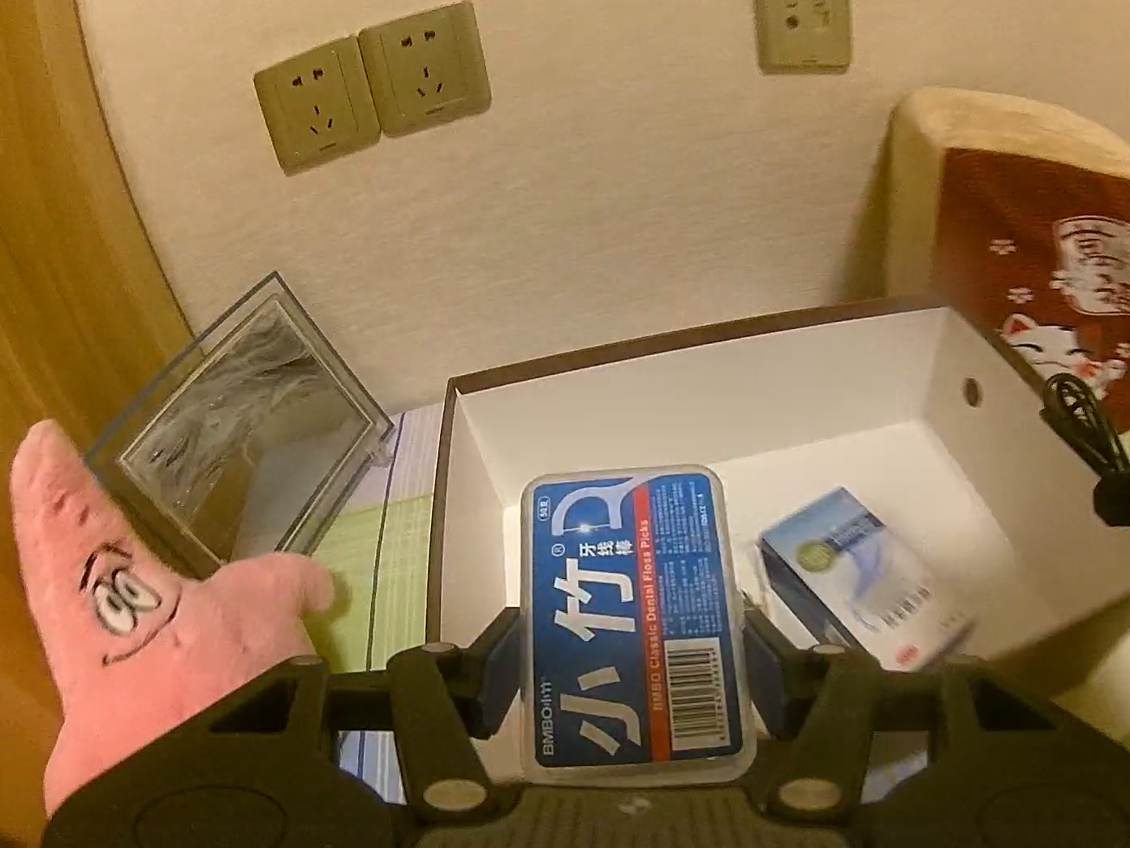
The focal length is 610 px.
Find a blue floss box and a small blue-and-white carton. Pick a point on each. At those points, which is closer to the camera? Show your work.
Blue floss box: at (638, 618), depth ≈ 13.9 cm
Small blue-and-white carton: at (861, 577), depth ≈ 30.9 cm
Depths: 13.9 < 30.9
Closer to the camera: blue floss box
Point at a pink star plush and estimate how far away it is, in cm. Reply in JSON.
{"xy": [139, 594], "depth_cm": 21.9}
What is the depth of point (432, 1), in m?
0.311
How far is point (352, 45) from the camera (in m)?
0.314
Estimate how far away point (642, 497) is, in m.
0.156
